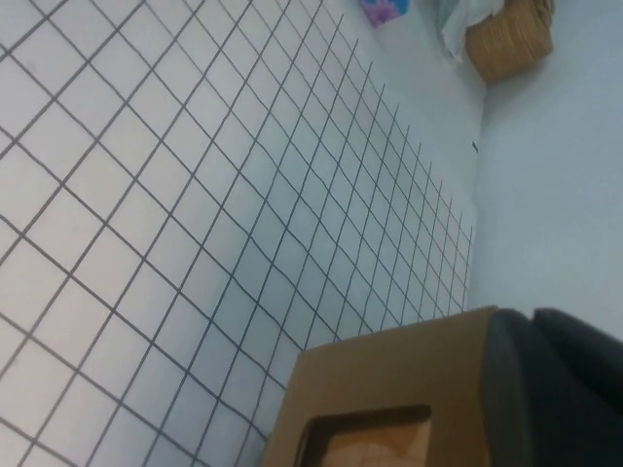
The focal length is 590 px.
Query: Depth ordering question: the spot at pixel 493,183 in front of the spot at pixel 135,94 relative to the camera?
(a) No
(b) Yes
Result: (a)
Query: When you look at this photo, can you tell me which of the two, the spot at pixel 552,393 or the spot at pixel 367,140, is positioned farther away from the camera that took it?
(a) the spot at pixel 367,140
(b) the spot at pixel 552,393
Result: (a)
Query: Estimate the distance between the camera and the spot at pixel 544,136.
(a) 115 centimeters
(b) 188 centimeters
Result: (a)
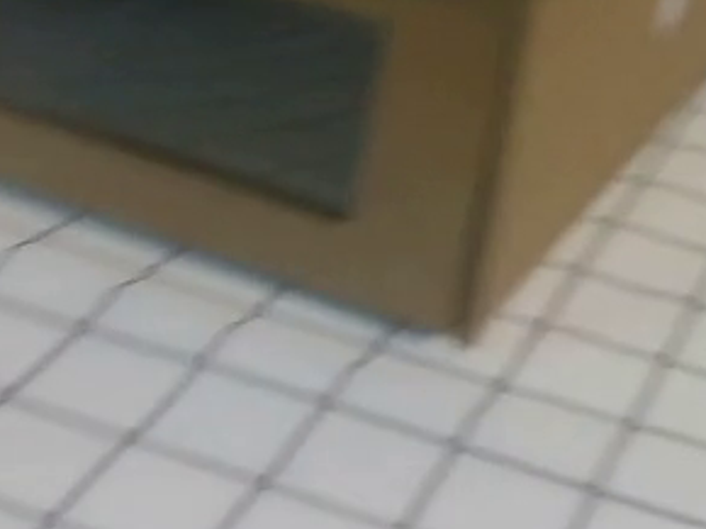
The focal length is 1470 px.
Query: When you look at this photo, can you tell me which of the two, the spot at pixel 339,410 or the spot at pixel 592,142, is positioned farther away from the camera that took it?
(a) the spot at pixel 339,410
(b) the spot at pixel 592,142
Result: (b)
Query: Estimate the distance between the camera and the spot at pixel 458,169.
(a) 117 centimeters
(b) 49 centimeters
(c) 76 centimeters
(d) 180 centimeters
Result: (b)
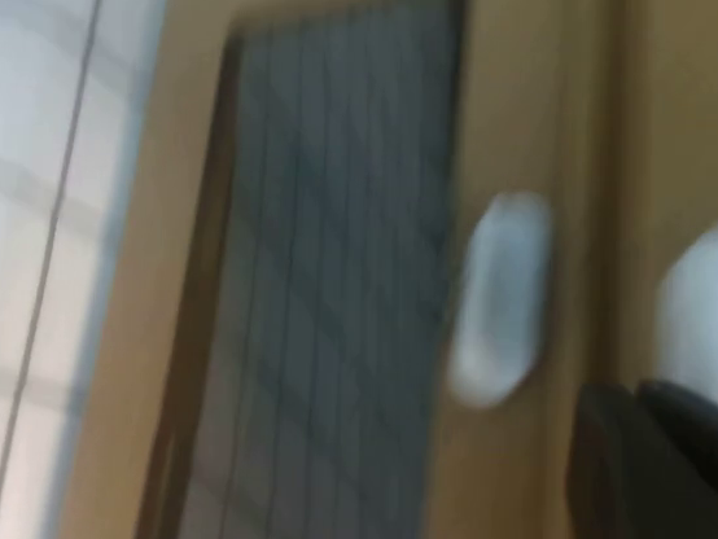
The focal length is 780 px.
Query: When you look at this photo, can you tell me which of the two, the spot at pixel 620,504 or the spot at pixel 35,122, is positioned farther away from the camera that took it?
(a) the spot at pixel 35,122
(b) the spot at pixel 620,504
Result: (a)
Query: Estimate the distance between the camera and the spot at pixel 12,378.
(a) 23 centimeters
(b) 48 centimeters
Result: (a)
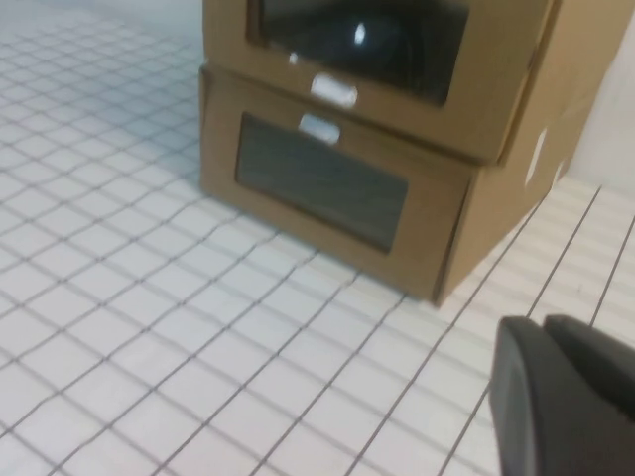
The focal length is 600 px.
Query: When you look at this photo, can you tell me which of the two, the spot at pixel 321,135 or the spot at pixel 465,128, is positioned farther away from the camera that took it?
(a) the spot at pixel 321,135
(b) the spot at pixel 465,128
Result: (a)
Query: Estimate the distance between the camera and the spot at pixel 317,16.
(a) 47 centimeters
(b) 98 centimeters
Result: (a)
